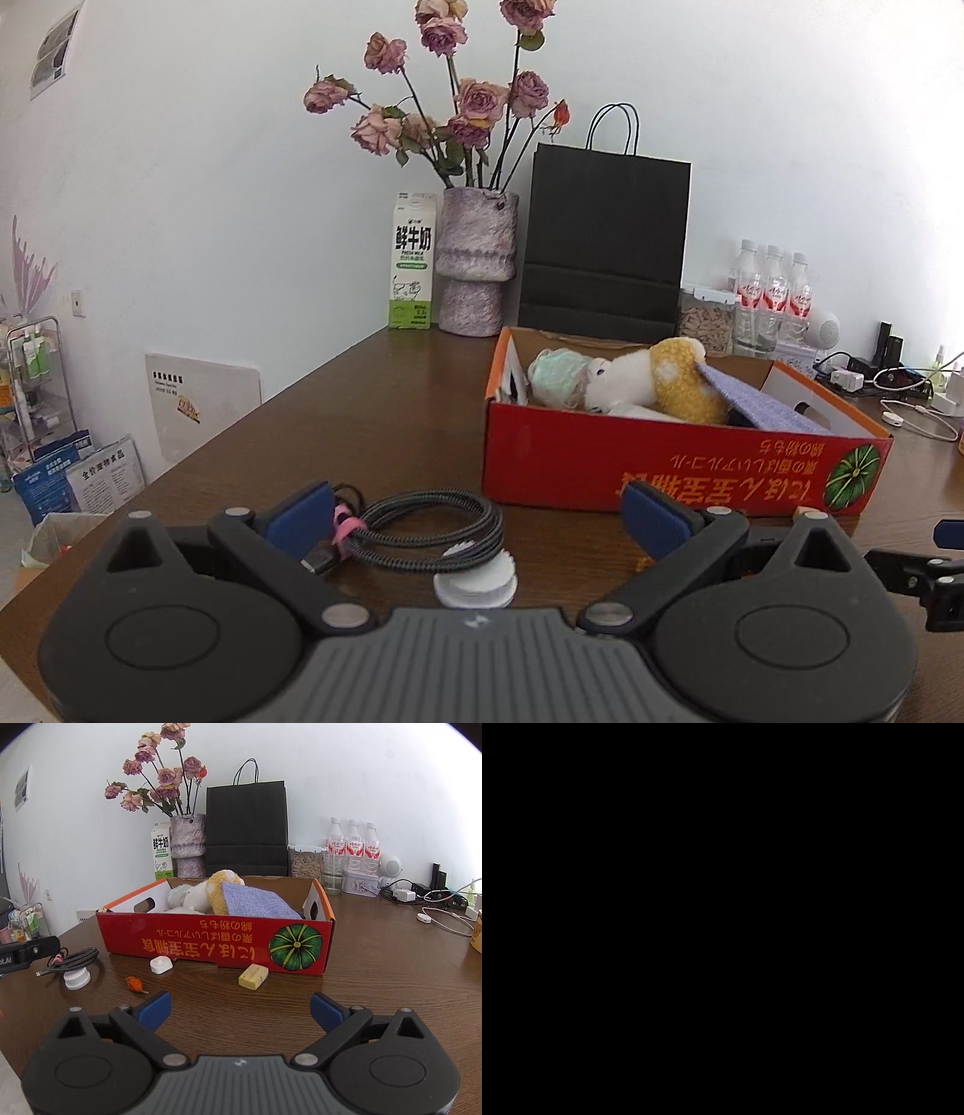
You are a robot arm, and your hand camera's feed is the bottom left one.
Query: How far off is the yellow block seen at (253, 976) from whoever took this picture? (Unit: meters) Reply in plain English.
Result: The yellow block seen at (253, 976) lies at roughly 0.241 m from the camera.
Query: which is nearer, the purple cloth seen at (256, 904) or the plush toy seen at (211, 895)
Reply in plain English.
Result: Of the two, the purple cloth seen at (256, 904) and the plush toy seen at (211, 895), the one nearest the camera is the purple cloth.
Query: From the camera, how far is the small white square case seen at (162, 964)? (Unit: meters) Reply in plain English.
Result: The camera is separated from the small white square case seen at (162, 964) by 0.272 m.
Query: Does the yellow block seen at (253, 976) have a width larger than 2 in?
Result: nope
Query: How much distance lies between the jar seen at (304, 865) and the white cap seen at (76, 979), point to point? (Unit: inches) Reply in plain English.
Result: As the crow flies, the jar seen at (304, 865) to the white cap seen at (76, 979) is 24.3 in.
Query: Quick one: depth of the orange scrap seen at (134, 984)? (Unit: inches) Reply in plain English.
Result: The orange scrap seen at (134, 984) lies at roughly 9.1 in from the camera.
